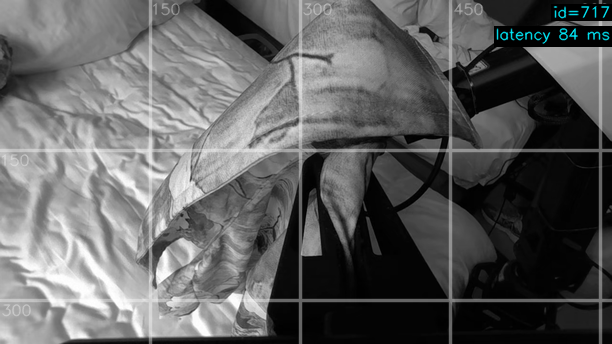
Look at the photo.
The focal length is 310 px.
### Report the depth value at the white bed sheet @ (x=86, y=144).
approx. 64.2 centimetres

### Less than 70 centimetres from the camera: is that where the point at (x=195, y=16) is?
no

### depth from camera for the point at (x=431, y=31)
approx. 126.5 centimetres

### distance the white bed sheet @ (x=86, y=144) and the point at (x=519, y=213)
approx. 171.9 centimetres

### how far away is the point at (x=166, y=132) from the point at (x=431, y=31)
approx. 112.1 centimetres

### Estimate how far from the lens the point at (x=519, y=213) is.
approx. 147.7 centimetres

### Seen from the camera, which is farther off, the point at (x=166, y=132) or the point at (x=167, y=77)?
the point at (x=167, y=77)

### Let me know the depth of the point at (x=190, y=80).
approx. 84.2 centimetres

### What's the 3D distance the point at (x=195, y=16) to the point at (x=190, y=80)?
approx. 36.3 centimetres

